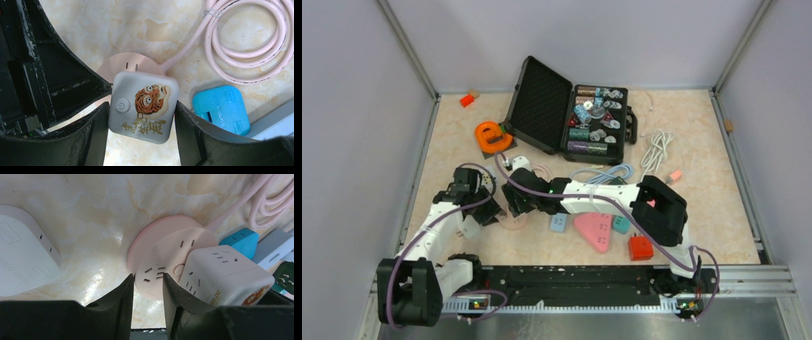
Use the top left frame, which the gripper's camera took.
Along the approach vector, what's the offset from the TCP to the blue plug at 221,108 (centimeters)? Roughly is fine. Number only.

1

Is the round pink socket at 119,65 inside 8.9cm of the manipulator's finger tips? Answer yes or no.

yes

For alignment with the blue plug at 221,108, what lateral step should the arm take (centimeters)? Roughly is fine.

right: 9

